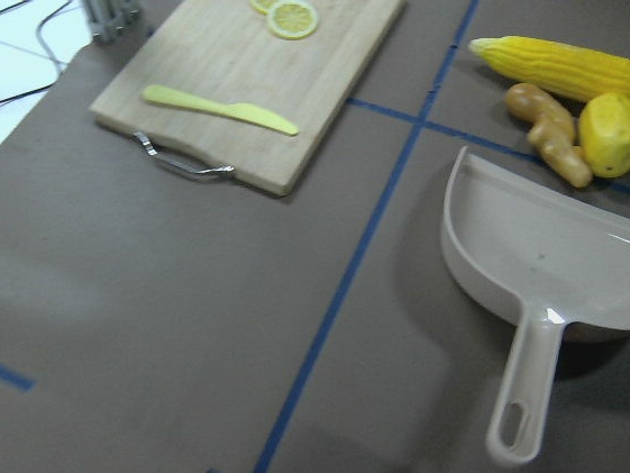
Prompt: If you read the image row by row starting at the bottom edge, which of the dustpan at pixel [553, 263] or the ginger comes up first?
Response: the dustpan

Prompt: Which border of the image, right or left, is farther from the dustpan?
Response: left

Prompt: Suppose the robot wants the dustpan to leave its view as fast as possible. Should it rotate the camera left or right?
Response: left

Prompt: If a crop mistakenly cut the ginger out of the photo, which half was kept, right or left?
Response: left

